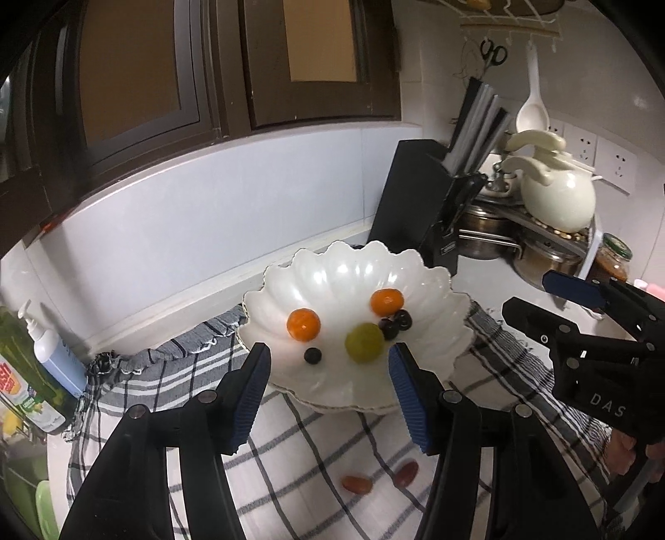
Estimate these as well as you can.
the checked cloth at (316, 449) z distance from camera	0.224 meters
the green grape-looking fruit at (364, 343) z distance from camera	0.282 meters
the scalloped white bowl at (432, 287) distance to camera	0.345 meters
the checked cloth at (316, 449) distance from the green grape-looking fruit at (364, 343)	0.131 meters
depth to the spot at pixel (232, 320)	0.373 meters
